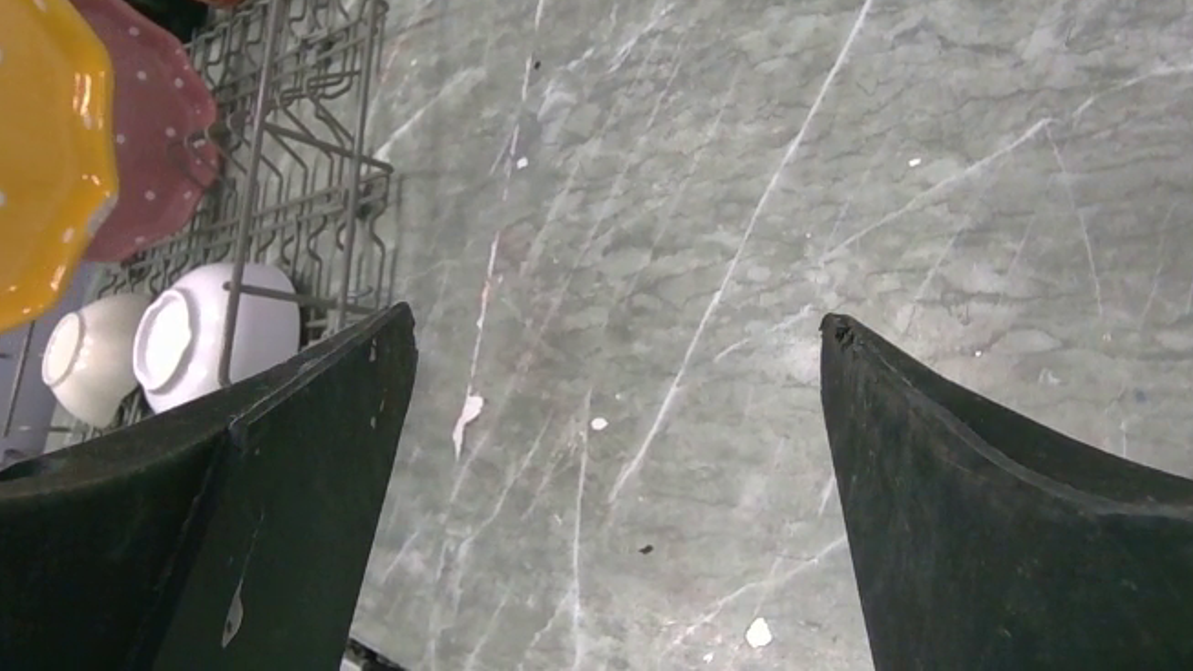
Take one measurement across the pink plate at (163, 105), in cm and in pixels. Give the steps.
True span ~ 16.9 cm
Edge pixels: (135, 11), (155, 242)
Span in pixels = sqrt((155 - 135)**2 + (242 - 11)**2) = 232 px
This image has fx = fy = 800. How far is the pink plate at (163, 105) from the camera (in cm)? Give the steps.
Distance from the camera = focal length * true span / span in pixels = 800 * 16.9 / 232 = 58.3 cm
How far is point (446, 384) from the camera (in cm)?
40.9
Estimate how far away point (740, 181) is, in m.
0.335
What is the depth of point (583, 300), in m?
0.369
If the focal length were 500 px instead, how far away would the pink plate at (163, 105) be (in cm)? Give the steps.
Distance from the camera = focal length * true span / span in pixels = 500 * 16.9 / 232 = 36.4 cm
